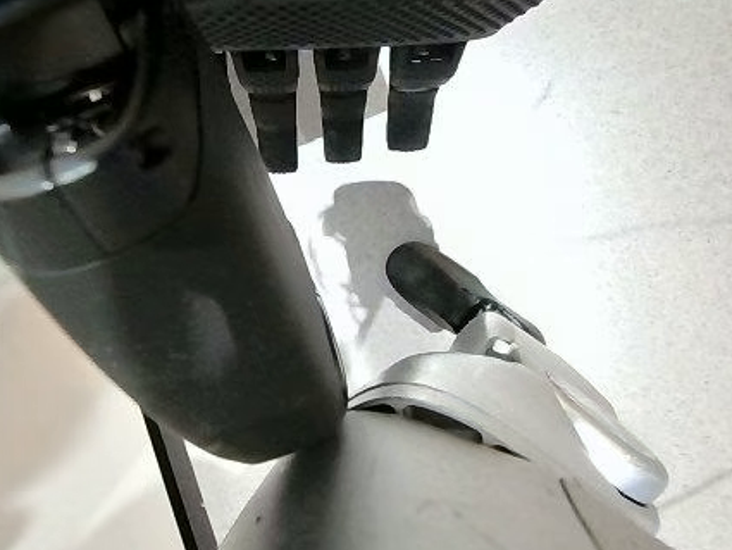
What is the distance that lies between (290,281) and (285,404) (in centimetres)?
2.3

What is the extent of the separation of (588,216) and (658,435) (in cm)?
26.1

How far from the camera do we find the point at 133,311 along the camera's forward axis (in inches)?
2.31

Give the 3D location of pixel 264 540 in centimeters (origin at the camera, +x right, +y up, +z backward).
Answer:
(-1.7, -4.5, -8.8)

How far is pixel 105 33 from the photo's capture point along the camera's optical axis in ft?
0.15

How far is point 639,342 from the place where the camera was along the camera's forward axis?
625 millimetres

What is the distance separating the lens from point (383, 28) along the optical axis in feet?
0.27

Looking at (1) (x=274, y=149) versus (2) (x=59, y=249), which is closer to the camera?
(2) (x=59, y=249)

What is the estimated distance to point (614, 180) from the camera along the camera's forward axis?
604 mm

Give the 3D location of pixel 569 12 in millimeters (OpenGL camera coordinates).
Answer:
(218, 285, -590)

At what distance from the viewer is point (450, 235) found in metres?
0.63

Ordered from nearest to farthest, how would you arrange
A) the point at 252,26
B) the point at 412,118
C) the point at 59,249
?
the point at 59,249, the point at 252,26, the point at 412,118

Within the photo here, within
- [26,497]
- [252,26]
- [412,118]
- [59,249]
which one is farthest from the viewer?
[26,497]

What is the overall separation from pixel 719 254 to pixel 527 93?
0.26 m

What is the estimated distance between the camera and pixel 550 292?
2.062 ft

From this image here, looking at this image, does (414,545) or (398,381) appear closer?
(414,545)

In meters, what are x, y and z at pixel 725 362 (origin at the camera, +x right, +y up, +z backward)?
(0.384, -0.094, -0.616)

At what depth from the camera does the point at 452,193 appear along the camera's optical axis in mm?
625

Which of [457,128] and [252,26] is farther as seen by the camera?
[457,128]

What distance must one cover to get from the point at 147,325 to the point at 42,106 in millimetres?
27

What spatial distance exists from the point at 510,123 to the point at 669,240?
0.691ft

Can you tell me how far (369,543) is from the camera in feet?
0.26

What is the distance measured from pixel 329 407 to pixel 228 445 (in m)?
0.02
